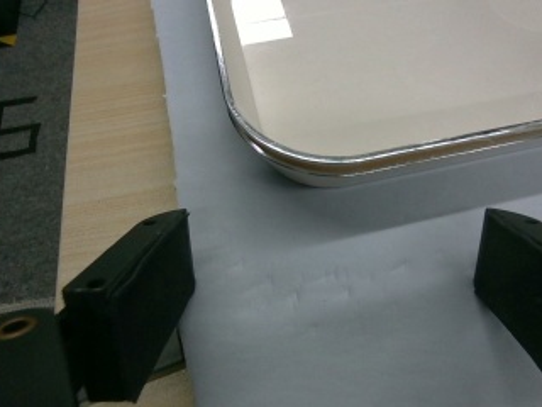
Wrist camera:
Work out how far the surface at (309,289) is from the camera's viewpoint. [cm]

I'd estimate 10.1 cm.

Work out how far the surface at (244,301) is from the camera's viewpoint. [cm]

I'd estimate 10.1 cm.

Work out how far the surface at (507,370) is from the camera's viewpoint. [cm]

I'd estimate 8.8 cm.

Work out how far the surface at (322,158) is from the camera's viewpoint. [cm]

I'd estimate 9.0 cm.

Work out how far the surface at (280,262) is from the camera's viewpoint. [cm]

I'd estimate 10.6 cm.

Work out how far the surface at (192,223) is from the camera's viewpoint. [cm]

I'd estimate 11.3 cm.

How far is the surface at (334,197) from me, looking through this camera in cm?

Its depth is about 11.3 cm.

